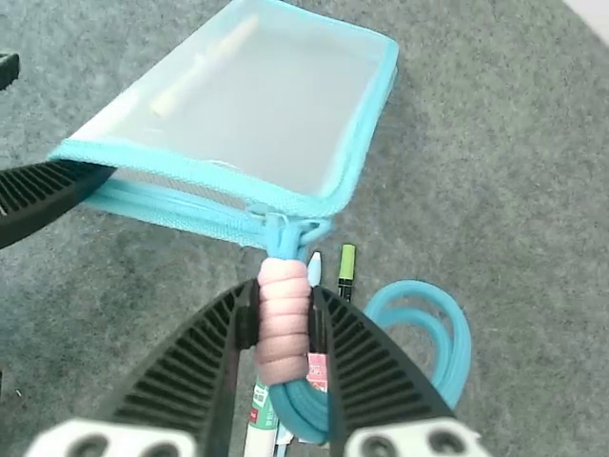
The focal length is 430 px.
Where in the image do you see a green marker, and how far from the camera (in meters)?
[344, 270], 0.315 meters

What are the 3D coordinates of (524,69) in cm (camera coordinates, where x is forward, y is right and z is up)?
(35.2, 17.3, 13.0)

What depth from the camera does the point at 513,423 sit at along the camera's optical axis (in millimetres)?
319

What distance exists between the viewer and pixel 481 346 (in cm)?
32.4

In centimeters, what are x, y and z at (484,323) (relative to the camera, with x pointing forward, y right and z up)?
(32.6, 13.0, -7.1)

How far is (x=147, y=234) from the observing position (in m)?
0.304

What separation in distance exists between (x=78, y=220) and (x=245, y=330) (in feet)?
0.772

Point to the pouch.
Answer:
[258, 106]

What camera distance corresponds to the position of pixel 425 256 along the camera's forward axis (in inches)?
12.84

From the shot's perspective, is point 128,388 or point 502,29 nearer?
point 128,388

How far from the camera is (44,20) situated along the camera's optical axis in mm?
311

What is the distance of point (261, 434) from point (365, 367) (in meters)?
0.223

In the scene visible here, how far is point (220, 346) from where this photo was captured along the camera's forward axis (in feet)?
0.342

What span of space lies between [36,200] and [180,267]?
0.143 m

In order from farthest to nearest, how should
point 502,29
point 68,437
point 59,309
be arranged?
1. point 502,29
2. point 59,309
3. point 68,437

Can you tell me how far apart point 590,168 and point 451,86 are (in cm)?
13.2

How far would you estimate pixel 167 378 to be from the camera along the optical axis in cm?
9.0

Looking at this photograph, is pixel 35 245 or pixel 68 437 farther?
pixel 35 245

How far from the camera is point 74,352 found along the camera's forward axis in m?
0.290
